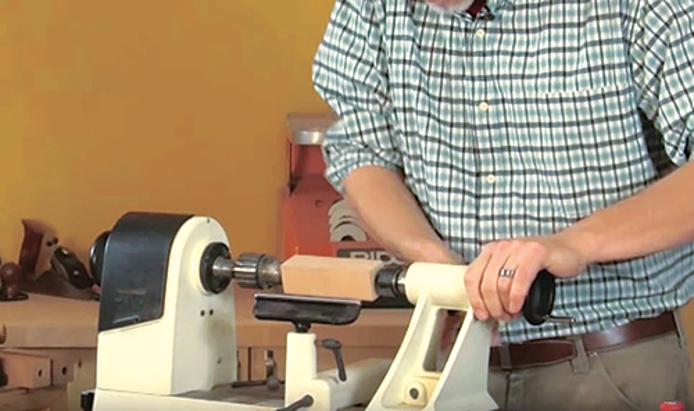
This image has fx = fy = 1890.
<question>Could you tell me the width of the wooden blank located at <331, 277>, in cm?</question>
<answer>Close to 6.6 centimetres.</answer>
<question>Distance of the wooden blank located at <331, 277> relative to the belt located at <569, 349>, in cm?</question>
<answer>Roughly 62.4 centimetres in a straight line.</answer>
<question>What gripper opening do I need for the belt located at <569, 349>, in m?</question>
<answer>0.037 metres wide.</answer>
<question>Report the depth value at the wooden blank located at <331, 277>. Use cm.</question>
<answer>Somewhere near 310.5 centimetres.</answer>
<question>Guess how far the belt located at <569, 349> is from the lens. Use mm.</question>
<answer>The belt located at <569, 349> sits about 3520 millimetres away.</answer>
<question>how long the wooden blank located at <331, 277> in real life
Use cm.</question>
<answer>It comes to about 15.1 centimetres.</answer>
